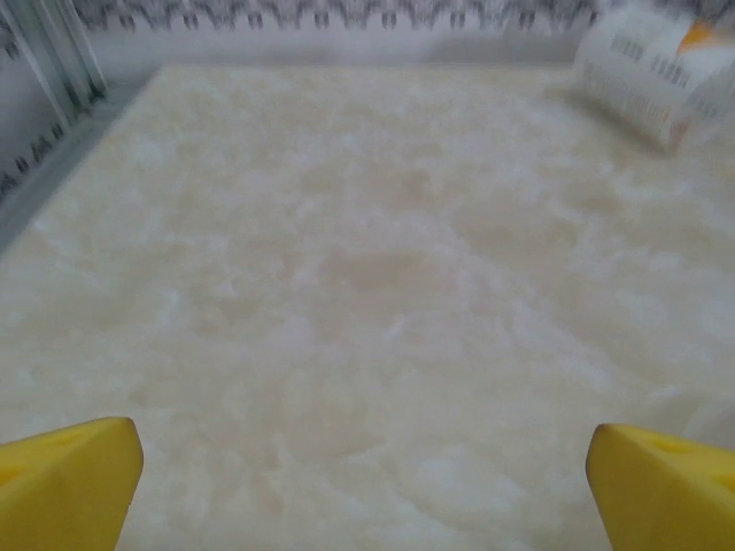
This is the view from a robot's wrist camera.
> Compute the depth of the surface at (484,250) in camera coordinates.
~0.252 m.
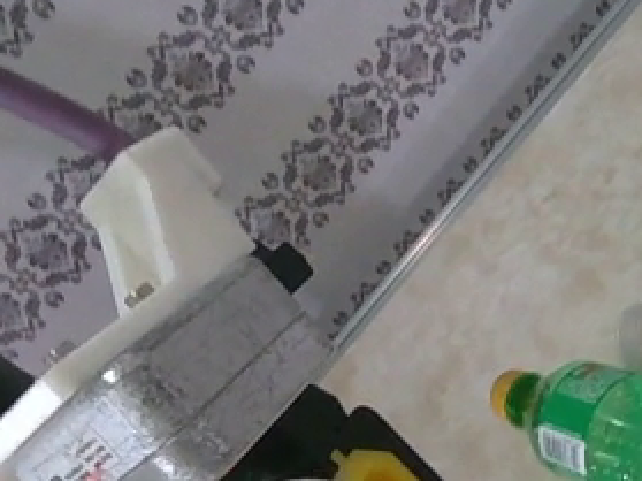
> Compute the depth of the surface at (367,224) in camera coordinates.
~0.789 m.
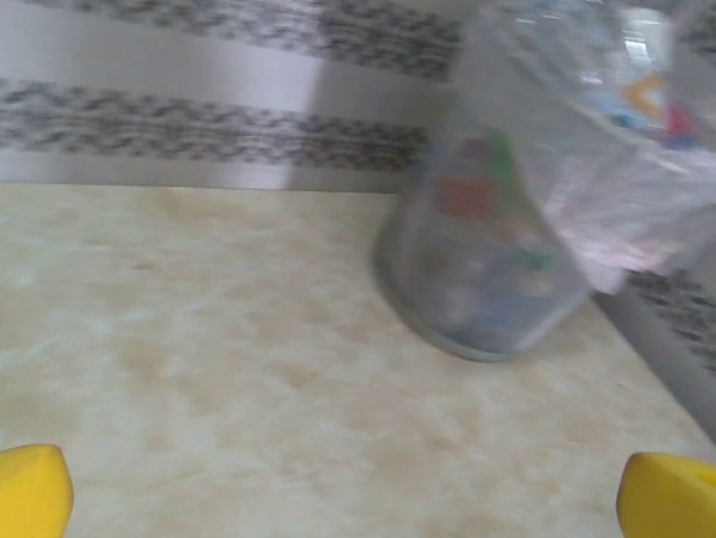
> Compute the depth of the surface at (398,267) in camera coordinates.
~0.581 m.
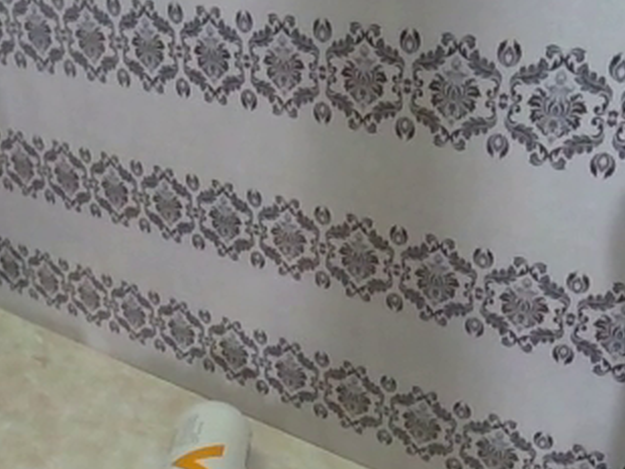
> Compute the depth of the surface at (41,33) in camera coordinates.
~0.652 m.
